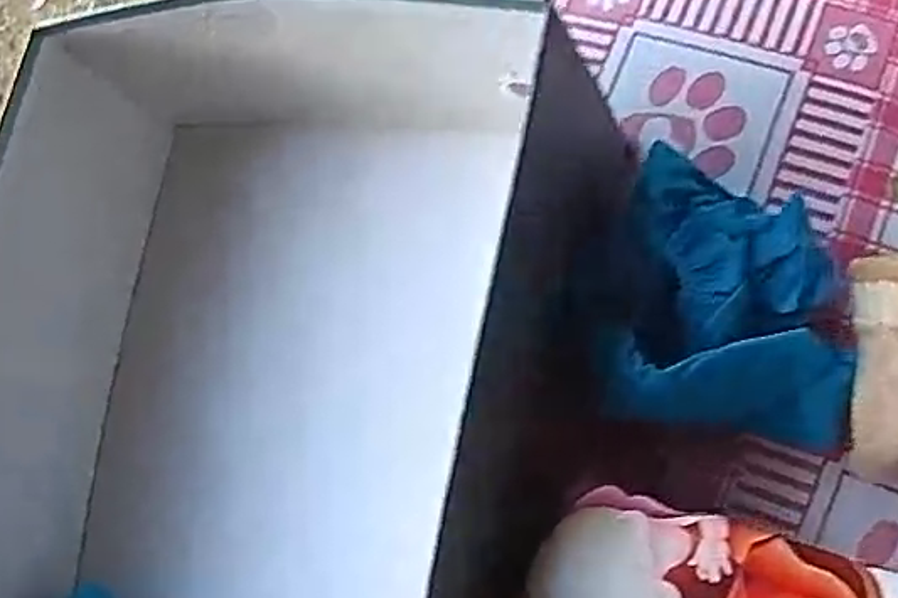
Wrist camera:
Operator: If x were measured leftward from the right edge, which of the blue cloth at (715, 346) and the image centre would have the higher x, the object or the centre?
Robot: the centre
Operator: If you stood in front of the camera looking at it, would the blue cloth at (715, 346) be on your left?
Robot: yes
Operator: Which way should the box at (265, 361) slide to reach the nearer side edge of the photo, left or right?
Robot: left
